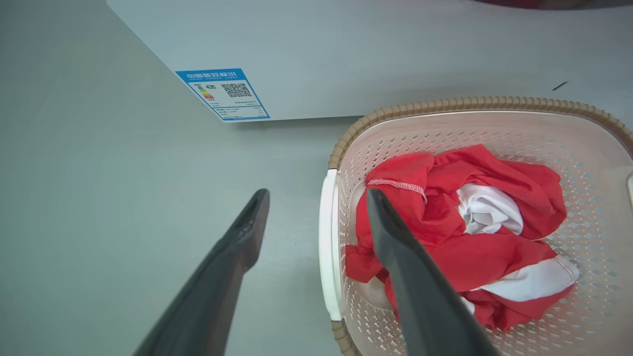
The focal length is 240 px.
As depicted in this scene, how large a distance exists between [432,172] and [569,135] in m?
0.134

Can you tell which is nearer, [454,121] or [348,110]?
[454,121]

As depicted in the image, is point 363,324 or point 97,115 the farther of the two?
point 97,115

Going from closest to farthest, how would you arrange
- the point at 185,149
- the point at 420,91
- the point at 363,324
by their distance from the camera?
the point at 363,324
the point at 420,91
the point at 185,149

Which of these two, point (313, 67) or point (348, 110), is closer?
point (313, 67)

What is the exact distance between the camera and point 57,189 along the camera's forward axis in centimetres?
38.1

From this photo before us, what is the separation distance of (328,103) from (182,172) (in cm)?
25.2

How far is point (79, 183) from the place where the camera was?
382 millimetres

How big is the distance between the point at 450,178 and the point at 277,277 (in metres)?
0.254

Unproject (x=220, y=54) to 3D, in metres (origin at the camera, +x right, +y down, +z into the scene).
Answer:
(-0.089, -0.125, 0.219)

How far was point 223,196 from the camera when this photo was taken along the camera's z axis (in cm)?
36.8

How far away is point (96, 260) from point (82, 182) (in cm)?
13.4

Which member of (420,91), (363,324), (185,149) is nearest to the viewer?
(363,324)

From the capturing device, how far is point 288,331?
1.045 feet

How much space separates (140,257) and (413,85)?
0.441 m

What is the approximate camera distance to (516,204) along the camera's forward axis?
0.892 feet

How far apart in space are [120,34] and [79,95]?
0.472 feet

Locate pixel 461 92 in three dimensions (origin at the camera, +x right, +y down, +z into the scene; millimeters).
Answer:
(174, -117, 288)

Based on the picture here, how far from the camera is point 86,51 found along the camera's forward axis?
0.445 m

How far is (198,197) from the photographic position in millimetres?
369

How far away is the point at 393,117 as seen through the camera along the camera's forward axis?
22.3cm

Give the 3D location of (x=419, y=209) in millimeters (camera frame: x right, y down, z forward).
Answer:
(103, 21, 245)

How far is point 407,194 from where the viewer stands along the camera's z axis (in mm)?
254
